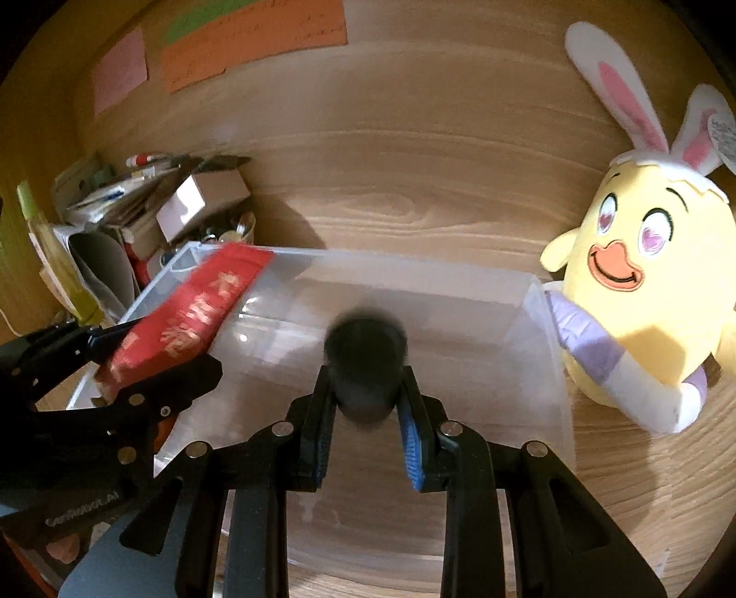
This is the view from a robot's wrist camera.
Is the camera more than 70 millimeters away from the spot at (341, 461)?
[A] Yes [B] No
A
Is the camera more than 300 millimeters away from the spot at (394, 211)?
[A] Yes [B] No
B
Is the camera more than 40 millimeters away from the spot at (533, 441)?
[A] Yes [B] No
A
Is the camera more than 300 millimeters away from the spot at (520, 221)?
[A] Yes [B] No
B
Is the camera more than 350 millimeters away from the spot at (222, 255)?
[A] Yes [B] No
B
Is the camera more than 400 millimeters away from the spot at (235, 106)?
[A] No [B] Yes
A
